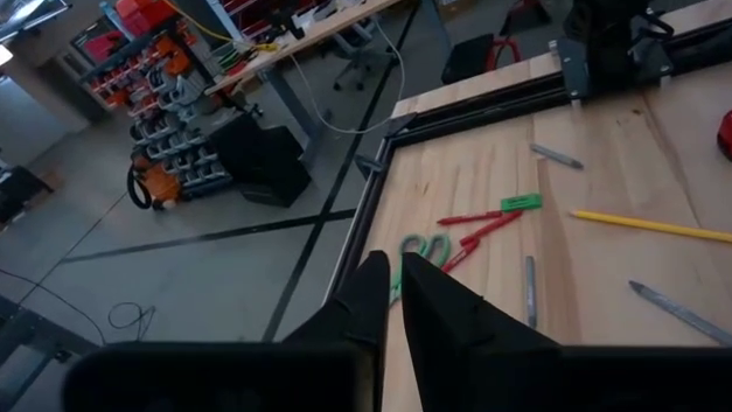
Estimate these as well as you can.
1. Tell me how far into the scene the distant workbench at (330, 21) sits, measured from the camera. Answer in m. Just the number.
2.2
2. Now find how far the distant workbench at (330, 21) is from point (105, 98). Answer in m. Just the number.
1.9
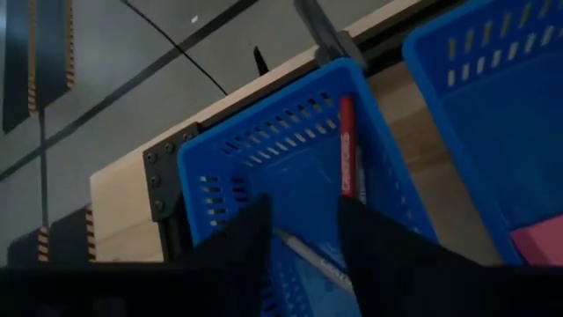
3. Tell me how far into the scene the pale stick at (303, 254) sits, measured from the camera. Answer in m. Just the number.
0.2
